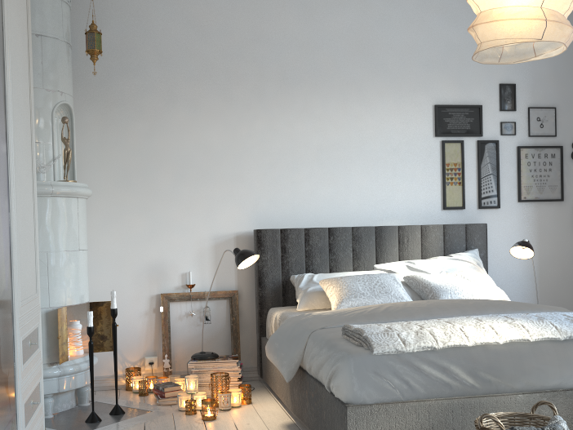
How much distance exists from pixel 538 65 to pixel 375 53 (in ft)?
4.16

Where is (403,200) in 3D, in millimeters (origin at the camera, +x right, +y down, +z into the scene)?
(846, -104, 5259)

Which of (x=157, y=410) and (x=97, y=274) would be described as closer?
(x=157, y=410)

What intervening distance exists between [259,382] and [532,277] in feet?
7.25

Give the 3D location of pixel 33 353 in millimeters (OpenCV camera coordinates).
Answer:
(-833, 457, 2352)

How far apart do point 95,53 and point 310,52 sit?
1500mm

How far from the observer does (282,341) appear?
12.6 ft

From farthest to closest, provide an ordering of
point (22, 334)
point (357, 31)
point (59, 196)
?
point (357, 31), point (59, 196), point (22, 334)

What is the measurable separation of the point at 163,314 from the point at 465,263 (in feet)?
6.82

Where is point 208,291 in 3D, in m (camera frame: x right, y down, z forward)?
(-0.53, 0.53, 4.92)

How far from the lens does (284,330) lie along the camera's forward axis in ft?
12.9

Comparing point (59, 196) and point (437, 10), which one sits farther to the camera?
point (437, 10)

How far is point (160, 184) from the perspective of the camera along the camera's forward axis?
491 cm

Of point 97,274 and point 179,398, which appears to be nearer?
point 179,398

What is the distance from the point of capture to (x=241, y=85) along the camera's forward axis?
5045 mm

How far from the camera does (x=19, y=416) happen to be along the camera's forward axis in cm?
204

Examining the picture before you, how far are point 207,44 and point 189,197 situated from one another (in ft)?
3.45

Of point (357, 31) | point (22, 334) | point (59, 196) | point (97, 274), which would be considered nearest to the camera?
point (22, 334)

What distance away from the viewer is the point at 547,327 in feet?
10.2

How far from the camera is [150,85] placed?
492cm

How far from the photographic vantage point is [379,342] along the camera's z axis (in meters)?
2.95

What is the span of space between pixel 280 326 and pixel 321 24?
2.28 meters

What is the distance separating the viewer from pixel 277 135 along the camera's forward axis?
16.7 feet
